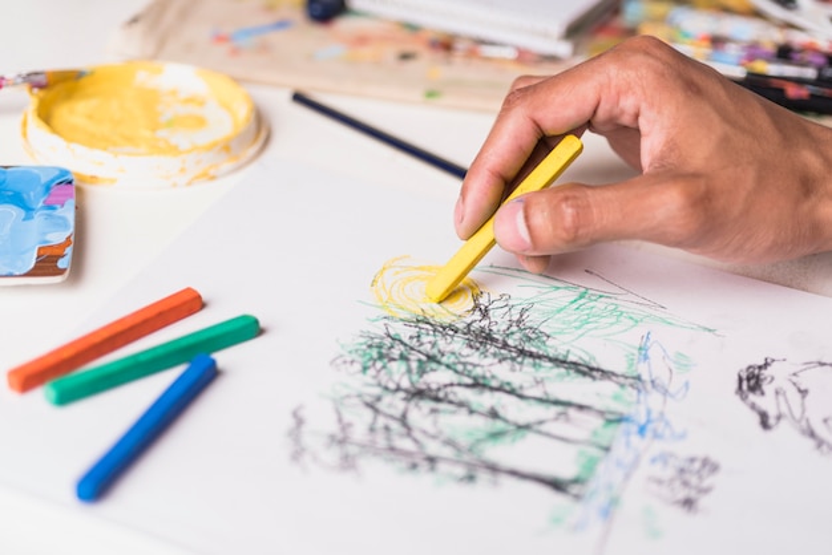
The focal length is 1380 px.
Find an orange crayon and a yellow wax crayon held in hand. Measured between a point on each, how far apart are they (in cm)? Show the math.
Orange crayon: at (104, 340), depth ≈ 42.4 cm
Yellow wax crayon held in hand: at (488, 227), depth ≈ 47.1 cm
Gap in the image plane ≈ 12.6 cm
Depth gap = 47.1 - 42.4 = 4.7 cm
Distance = √(gap in the image plane² + depth gap²) = √(12.6² + 4.7²) = 13.4 cm
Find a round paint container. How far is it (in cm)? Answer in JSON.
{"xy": [144, 125], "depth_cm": 53.9}
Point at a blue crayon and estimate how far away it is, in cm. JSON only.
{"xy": [148, 428], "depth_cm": 39.9}
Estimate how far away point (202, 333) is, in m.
0.429
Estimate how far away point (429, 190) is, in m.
0.530
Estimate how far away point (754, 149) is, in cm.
46.5
